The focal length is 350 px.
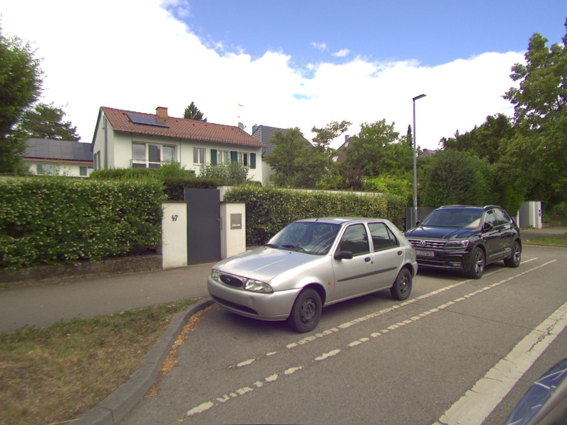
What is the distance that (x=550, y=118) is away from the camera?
61.4 feet

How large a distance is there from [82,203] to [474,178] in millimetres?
18200

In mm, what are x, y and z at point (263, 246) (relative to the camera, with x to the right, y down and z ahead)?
(-330, 530, 5759)

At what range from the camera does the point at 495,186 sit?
22377 millimetres

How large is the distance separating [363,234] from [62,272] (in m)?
5.37

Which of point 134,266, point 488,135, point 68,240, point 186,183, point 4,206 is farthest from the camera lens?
point 488,135

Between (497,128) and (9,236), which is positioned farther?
(497,128)

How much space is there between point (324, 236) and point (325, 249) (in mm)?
1455

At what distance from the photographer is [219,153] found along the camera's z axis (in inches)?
1021

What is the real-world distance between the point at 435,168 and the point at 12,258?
60.6 feet

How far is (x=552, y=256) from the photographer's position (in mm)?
11986

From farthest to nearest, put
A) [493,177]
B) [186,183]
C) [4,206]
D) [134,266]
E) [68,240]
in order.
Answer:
[493,177], [186,183], [134,266], [68,240], [4,206]

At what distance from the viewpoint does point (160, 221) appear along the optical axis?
7.62 m

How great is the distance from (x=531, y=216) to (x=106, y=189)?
31.7m

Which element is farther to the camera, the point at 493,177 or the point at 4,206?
the point at 493,177

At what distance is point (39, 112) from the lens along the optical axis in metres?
9.43

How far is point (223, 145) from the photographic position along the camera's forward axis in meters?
25.9

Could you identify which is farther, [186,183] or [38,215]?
[186,183]

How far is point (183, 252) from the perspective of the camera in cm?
793

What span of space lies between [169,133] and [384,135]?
2758 cm

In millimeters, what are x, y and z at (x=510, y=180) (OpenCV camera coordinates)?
(14796, -1999, 23902)

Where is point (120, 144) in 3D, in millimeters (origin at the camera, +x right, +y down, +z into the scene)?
(-10195, -4098, 21385)

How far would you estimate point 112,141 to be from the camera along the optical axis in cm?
2118
